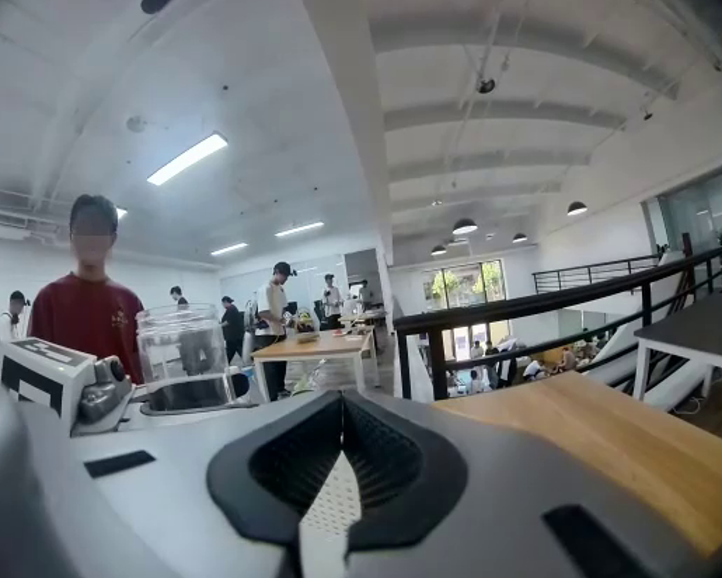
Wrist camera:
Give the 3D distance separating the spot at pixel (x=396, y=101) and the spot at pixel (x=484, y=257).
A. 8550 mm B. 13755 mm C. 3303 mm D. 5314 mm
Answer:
D
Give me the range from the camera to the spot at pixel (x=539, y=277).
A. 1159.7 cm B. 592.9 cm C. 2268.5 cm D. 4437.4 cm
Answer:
B
